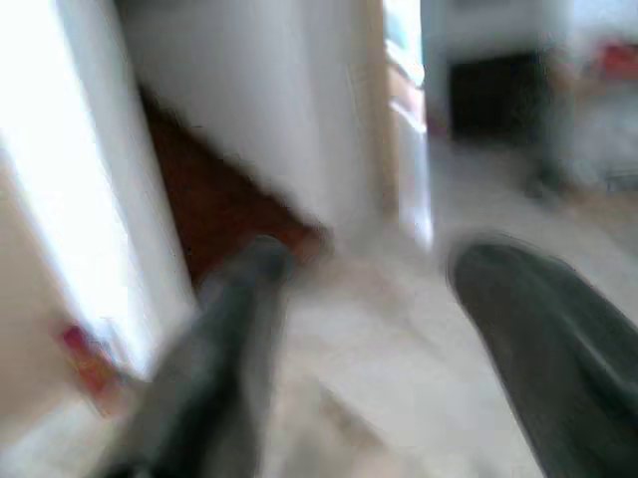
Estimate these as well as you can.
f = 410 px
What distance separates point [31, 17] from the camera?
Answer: 905 millimeters
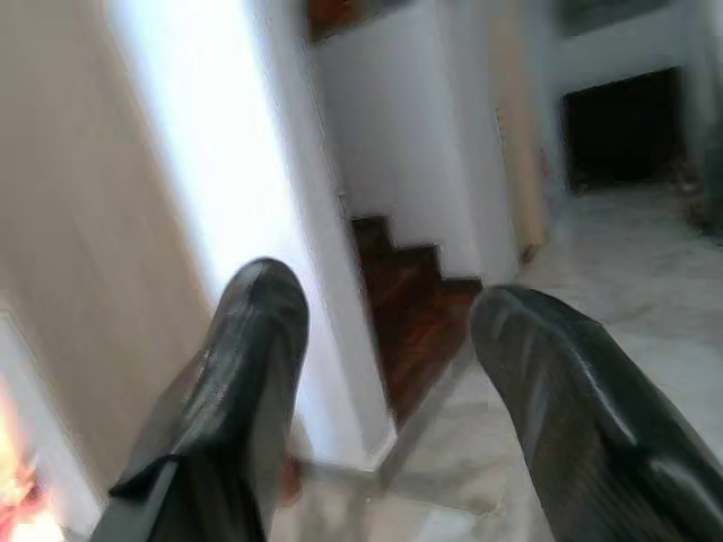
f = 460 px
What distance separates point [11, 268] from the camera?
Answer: 920 millimeters
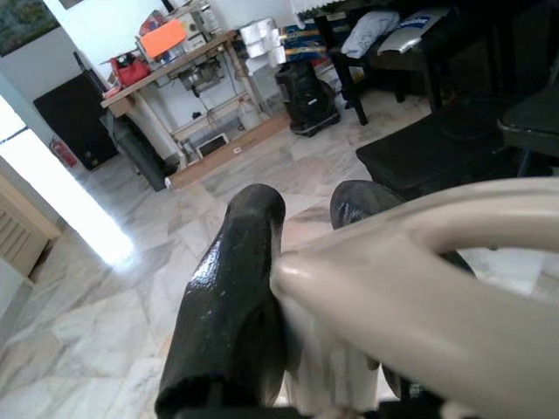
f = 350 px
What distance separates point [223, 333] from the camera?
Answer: 86 millimeters
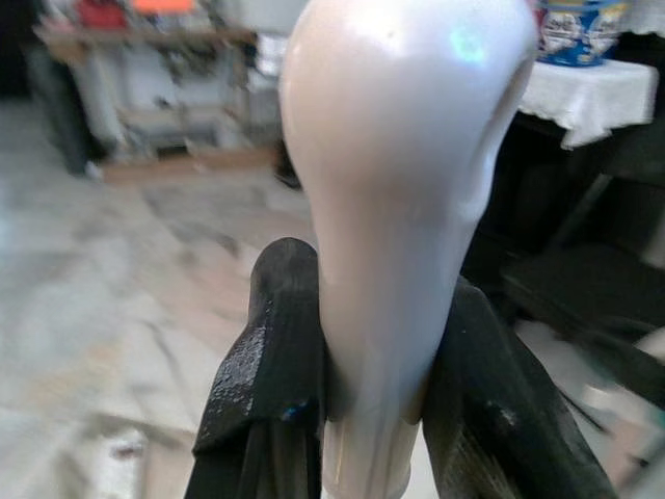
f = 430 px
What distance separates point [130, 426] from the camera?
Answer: 1031 millimeters
